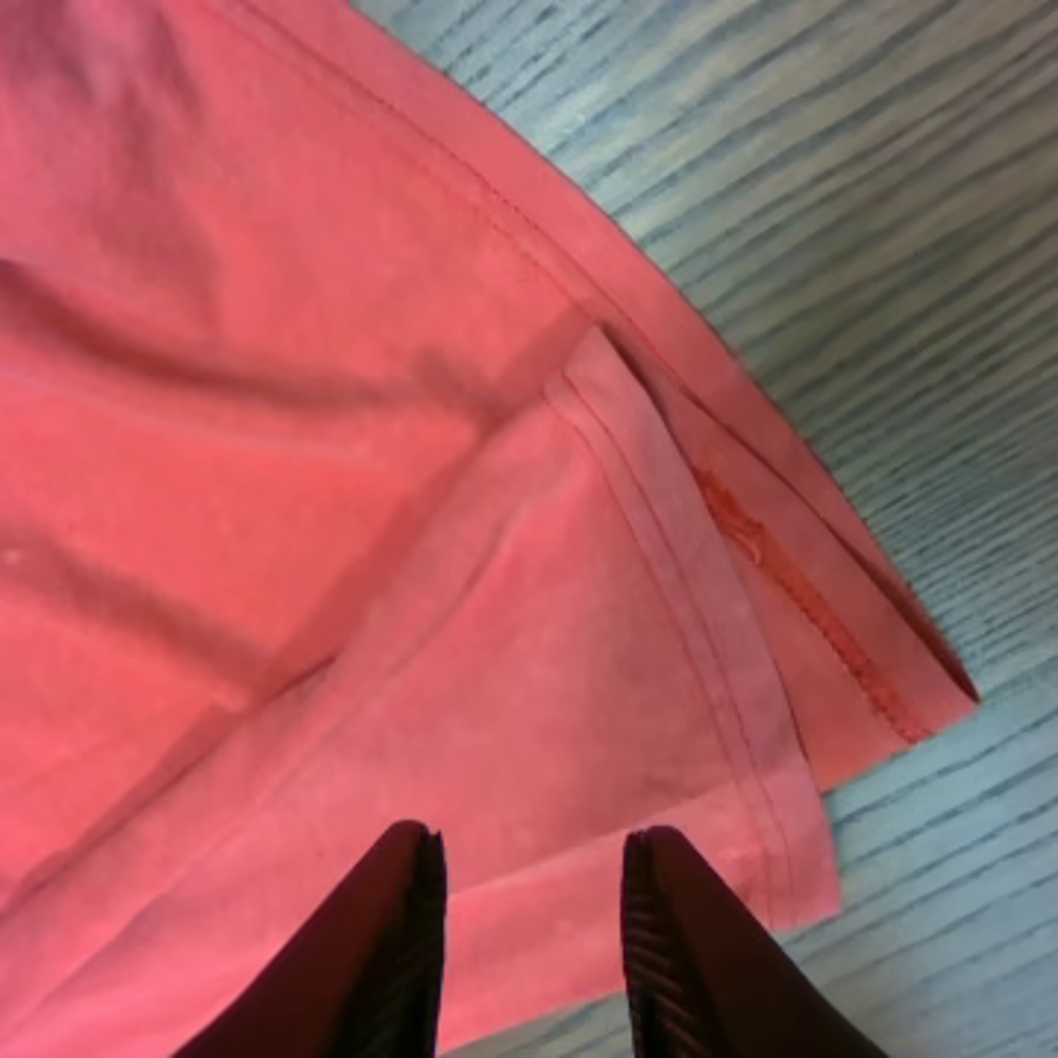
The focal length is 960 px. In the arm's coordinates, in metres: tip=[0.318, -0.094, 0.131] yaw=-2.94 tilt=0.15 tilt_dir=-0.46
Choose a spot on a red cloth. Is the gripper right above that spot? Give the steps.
Red cloth: at (221, 512)
Going straight down, the gripper lands at: (603, 484)
Gap right in the image ≈ -0.098 m
Gap up in the image ≈ -0.013 m
Image right, in the arm's axes = (cos(yaw), sin(yaw)) = (cos(-2.94), sin(-2.94)) = (-0.980, -0.200)
Image up, in the arm's axes = (-sin(yaw), cos(yaw)) = (0.200, -0.980)
Move = gap right · image right + gap up · image up = -0.098 · (-0.980, -0.200) + (-0.013) · (0.200, -0.980) = (0.093, 0.032) m
New position = tip + move = (0.318, -0.094) + (0.093, 0.032) = (0.411, -0.062) m
Length of the move = √(0.093² + 0.032²) = 0.098 m
Lined up (within 0.02 m)? 0.098 ≥ 0.02, so no
